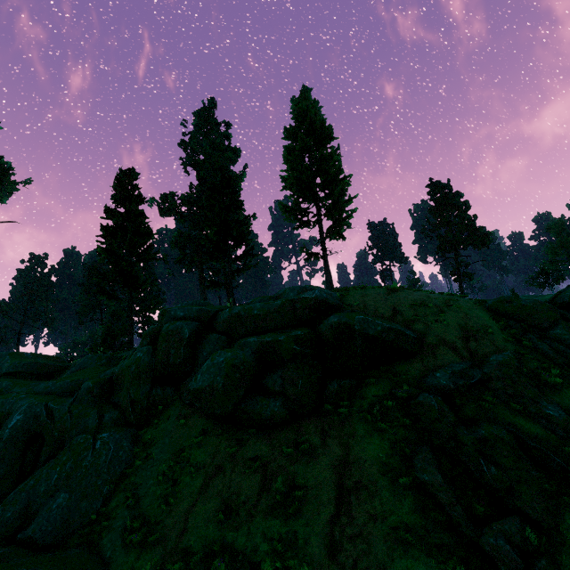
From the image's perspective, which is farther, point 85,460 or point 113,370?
point 113,370

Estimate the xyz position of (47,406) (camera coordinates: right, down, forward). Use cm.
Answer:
(-1096, 562, 1316)

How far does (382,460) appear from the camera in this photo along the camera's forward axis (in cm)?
730

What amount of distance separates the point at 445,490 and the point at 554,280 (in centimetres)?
5478

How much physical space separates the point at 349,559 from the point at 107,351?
110ft

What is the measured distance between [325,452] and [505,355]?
630 cm

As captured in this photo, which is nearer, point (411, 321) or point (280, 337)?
point (280, 337)

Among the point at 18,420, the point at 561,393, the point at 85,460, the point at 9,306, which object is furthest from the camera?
the point at 9,306

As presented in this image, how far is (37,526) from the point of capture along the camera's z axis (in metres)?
9.41

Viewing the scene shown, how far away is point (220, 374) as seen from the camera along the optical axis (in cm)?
955

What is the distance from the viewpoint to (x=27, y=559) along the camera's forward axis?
758 centimetres

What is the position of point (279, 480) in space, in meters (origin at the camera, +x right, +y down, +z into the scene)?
(-0.16, 5.27, 7.68)

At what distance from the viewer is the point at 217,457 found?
9039mm

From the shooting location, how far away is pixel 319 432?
327 inches

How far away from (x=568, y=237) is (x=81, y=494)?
68.1 m

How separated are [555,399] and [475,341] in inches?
96.7

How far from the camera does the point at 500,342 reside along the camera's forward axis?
32.9ft

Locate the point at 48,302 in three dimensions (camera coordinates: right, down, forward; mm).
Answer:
(-52763, 3875, 63594)

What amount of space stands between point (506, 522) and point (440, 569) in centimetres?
159

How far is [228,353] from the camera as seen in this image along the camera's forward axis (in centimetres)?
1024

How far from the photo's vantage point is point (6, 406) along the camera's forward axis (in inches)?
530

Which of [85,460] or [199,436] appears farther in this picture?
[85,460]

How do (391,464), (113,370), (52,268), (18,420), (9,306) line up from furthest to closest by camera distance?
(52,268) → (9,306) → (113,370) → (18,420) → (391,464)
